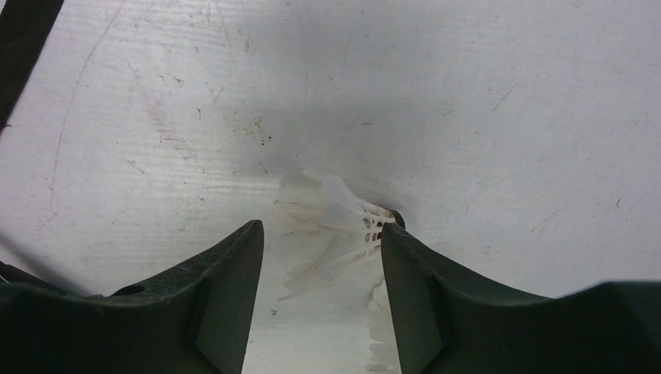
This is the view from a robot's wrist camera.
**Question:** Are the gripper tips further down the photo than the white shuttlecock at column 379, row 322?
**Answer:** nope

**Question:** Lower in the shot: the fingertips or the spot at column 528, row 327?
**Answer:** the spot at column 528, row 327

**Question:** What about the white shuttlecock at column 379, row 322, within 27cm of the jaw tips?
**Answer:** yep

